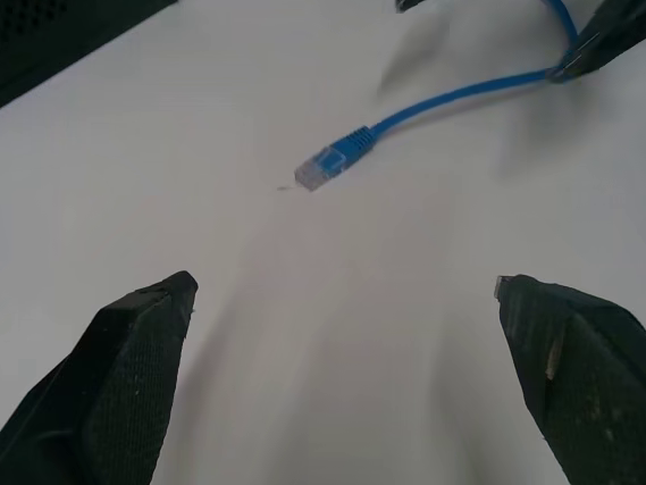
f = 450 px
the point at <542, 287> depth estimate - 0.09 m
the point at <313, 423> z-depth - 0.13 m
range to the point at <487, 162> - 0.20 m
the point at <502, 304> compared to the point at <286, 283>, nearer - the point at <502, 304>
